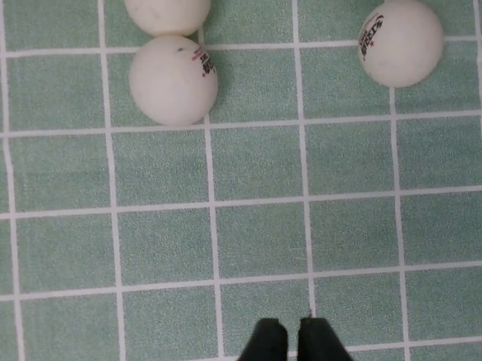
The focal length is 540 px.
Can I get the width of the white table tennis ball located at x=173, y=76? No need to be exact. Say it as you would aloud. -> Four centimetres
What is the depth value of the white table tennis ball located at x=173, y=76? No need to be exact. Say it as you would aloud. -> Twenty-four centimetres
